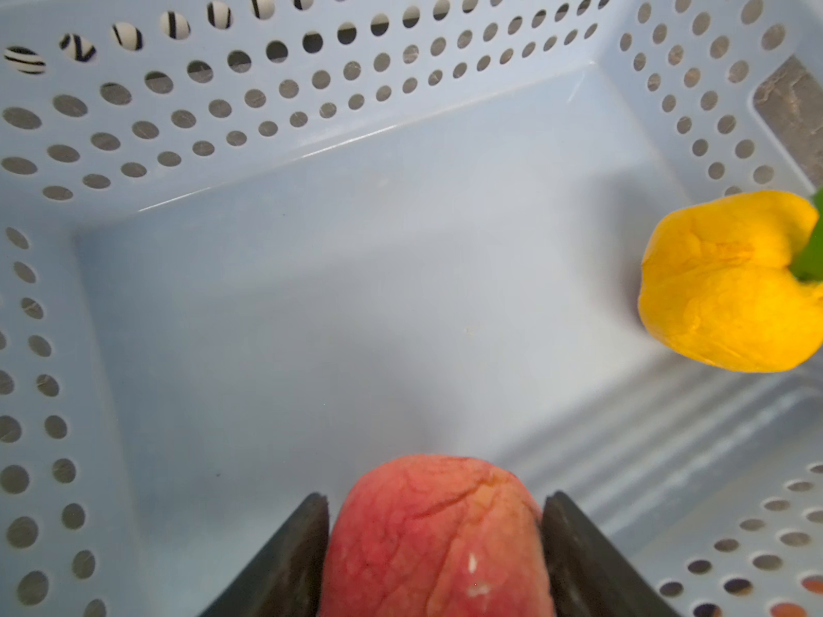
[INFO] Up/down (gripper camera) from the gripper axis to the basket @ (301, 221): up
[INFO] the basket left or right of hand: left
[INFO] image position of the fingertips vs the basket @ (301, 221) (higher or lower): lower
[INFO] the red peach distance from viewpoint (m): 0.08
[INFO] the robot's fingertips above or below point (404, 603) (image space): above
